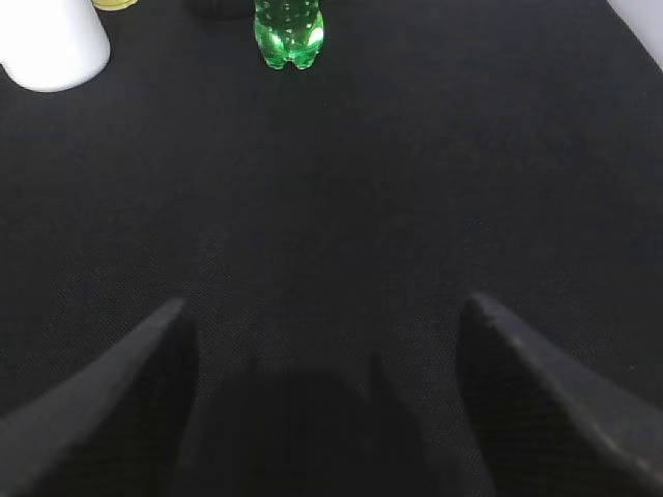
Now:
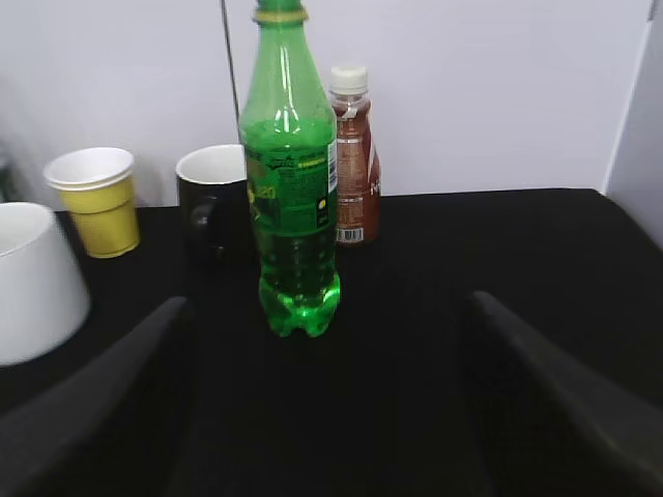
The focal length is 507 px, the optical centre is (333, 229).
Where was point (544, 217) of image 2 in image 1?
out of view
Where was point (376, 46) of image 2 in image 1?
out of view
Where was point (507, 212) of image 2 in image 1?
out of view
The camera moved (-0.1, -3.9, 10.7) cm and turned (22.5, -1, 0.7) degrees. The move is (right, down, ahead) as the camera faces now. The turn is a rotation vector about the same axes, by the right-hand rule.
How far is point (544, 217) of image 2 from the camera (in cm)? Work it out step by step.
Match in image 1: out of view, so can't triangulate
Depth ≈ 61.2 cm
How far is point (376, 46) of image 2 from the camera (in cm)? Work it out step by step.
Match in image 1: out of view, so can't triangulate
Depth ≈ 58.9 cm
